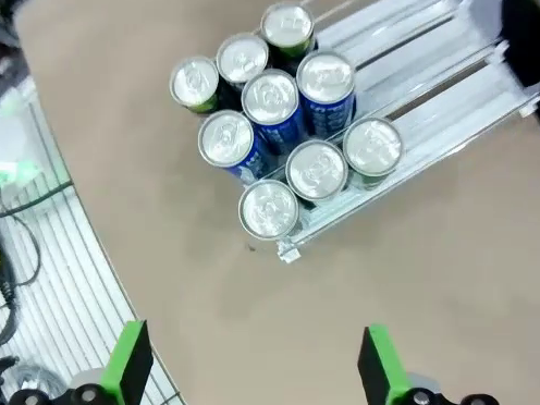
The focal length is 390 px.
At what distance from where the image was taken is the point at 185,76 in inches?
14.73

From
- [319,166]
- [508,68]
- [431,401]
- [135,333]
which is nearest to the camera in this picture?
[431,401]

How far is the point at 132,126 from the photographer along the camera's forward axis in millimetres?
521

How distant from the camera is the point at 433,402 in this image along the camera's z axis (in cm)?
8.9

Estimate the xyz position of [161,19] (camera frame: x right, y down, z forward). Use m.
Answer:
(-0.158, -0.276, 0.527)

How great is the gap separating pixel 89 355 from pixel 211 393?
32.5cm

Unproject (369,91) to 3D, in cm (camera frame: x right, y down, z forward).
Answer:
(12.3, -13.6, 45.9)

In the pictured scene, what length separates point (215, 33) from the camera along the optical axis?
1.667ft

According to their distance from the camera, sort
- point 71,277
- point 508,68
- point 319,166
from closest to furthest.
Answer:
point 319,166 < point 508,68 < point 71,277

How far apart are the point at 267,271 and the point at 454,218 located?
237 mm

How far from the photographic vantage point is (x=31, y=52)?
0.57m

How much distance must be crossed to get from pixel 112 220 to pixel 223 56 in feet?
0.93

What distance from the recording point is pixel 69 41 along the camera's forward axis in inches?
21.95

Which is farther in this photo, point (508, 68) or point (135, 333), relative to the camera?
point (508, 68)

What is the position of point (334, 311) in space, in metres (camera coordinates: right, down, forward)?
(0.079, 0.130, 0.453)

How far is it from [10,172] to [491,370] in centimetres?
90.6

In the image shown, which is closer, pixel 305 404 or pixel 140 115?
pixel 305 404

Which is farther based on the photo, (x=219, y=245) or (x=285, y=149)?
(x=219, y=245)

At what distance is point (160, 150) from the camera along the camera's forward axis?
1.672 ft

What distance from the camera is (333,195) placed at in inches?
12.68

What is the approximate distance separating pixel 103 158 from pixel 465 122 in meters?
0.49

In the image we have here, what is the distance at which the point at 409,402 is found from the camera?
90mm

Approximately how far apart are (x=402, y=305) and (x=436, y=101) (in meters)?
0.25
